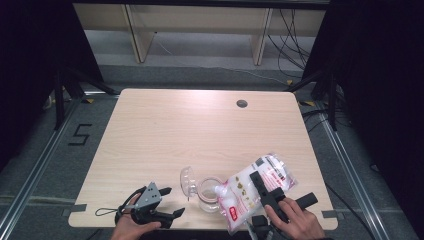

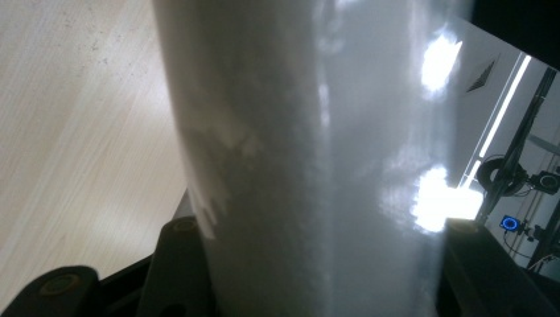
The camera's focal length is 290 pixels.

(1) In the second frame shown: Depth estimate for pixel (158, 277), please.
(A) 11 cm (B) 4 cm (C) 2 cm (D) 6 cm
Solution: (D) 6 cm
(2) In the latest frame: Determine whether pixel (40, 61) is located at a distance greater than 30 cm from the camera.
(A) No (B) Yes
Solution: (A) No
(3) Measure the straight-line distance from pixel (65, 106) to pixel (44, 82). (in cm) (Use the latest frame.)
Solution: 2 cm
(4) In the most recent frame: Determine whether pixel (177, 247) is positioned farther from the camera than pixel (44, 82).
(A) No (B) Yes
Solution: (A) No
